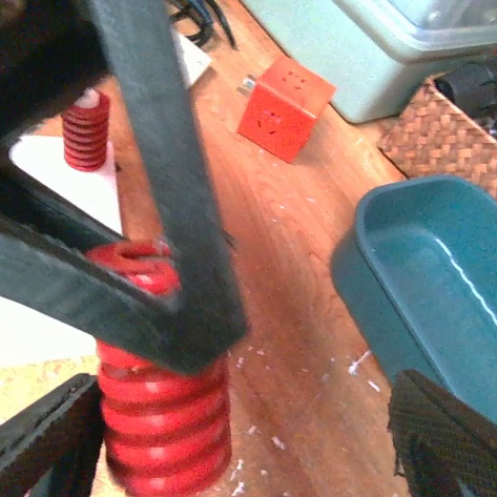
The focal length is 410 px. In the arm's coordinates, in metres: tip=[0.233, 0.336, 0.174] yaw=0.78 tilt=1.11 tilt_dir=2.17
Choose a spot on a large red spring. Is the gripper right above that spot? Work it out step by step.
Large red spring: pixel (167, 417)
Where the gripper would land: (152, 470)
Offset right in the picture ~ -0.019 m (as if seen from straight overhead; perspective puts the point's pixel right of the landing spot)
Offset up in the picture ~ -0.009 m (as if seen from straight overhead; perspective puts the point's pixel above the landing spot)
Picture right, in the arm's axes = (cos(yaw), sin(yaw)) = (cos(0.78), sin(0.78)) = (0.711, 0.703)
Picture up, in the arm's axes = (-sin(yaw), cos(yaw)) = (-0.703, 0.711)
Move = offset right * picture right + offset up * picture up = -0.019 * (0.711, 0.703) + (-0.009) * (-0.703, 0.711) = (-0.007, -0.020) m
Target = tip + move = (0.233, 0.336) + (-0.007, -0.020) = (0.226, 0.316) m
Distance to move = sqrt((-0.007)**2 + (-0.020)**2) = 0.021 m
Lined up (within 0.02 m)? 0.021 >= 0.02, so no
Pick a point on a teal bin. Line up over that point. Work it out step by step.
Teal bin: pixel (450, 293)
Where the gripper would land: (152, 470)
Offset right in the picture ~ 0.237 m
Offset up in the picture ~ 0.146 m
Picture right, in the arm's axes = (cos(yaw), sin(yaw)) = (cos(0.78), sin(0.78)) = (0.711, 0.703)
Picture up, in the arm's axes = (-sin(yaw), cos(yaw)) = (-0.703, 0.711)
Move = offset right * picture right + offset up * picture up = 0.237 * (0.711, 0.703) + 0.146 * (-0.703, 0.711) = (0.066, 0.270) m
Target = tip + move = (0.233, 0.336) + (0.066, 0.270) = (0.299, 0.606) m
Distance to move = sqrt(0.066**2 + 0.270**2) = 0.278 m
Lined up before the move (within 0.02 m)? 0.278 >= 0.02, so no
